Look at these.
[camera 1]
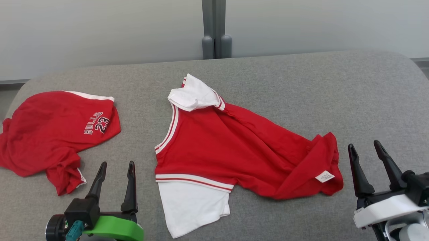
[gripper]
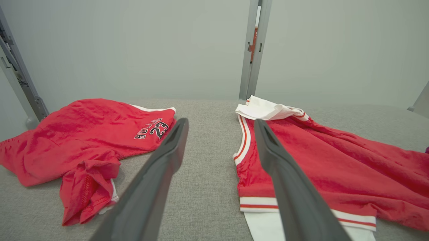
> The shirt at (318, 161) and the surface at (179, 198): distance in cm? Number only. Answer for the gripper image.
21.6
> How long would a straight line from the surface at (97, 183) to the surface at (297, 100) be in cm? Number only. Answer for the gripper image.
84.8
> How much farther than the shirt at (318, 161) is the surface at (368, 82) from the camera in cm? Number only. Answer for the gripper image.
52.4
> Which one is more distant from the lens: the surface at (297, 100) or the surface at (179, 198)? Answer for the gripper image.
surface at (297, 100)
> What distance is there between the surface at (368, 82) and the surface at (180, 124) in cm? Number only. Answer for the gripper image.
105.1
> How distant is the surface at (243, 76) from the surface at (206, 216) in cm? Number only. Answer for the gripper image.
64.2
